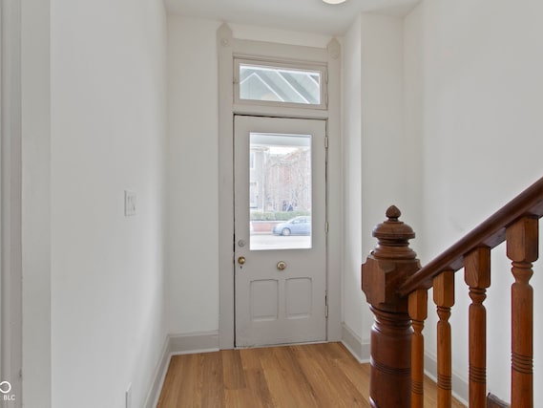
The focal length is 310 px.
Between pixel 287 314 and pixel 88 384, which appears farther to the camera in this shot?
pixel 287 314

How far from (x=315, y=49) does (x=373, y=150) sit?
1.07 m

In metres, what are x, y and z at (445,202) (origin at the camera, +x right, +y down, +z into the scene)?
(1.21, -0.01, 2.16)

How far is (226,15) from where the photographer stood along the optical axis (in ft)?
8.29

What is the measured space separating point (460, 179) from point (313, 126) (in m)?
1.25

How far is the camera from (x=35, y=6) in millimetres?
553

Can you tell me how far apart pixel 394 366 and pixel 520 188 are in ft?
4.12

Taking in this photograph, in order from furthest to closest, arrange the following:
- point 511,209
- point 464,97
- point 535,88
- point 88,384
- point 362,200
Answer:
point 362,200 > point 464,97 > point 535,88 > point 88,384 > point 511,209

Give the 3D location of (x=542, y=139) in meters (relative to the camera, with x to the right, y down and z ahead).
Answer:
(1.32, -0.32, 1.51)

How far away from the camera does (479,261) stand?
2.35 feet

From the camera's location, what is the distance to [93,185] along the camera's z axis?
103cm

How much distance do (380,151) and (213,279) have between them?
5.63 feet

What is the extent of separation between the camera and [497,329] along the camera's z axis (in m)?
1.72

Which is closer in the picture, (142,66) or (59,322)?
(59,322)

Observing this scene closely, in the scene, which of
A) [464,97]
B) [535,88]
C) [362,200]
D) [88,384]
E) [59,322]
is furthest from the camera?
[362,200]

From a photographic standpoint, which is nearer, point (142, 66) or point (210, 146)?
point (142, 66)

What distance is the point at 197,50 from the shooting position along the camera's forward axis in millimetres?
2589

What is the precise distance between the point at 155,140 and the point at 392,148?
1795 mm

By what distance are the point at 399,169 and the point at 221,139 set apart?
148cm

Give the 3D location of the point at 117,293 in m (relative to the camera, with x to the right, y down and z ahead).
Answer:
(-0.62, 0.36, 1.27)

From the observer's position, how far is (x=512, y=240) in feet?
2.10

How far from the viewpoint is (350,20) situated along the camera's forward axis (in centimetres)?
257

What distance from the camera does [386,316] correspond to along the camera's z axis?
3.21 feet
